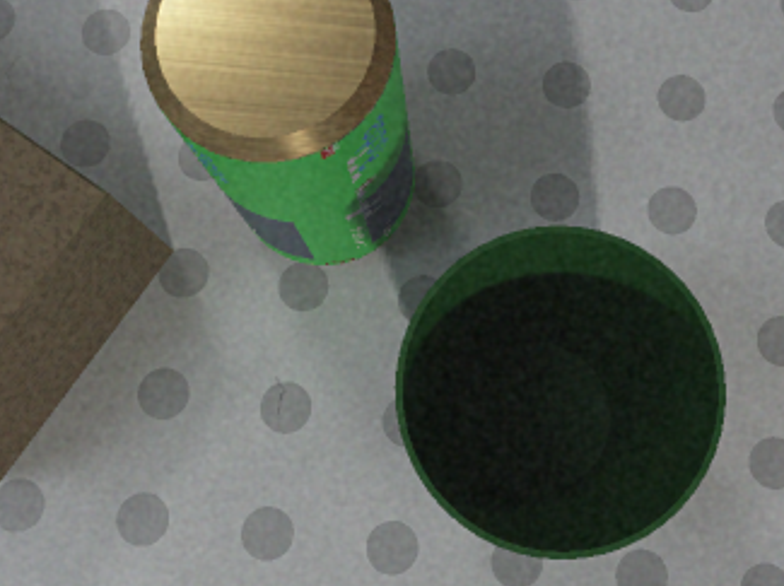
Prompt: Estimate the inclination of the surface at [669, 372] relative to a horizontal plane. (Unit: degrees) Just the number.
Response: 84

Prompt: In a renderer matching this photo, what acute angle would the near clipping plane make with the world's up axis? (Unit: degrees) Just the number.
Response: 81

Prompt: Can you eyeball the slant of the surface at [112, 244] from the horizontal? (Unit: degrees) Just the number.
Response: 90

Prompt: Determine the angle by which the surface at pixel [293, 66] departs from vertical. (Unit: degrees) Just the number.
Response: 90

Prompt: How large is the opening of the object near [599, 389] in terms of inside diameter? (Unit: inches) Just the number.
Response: 2.7

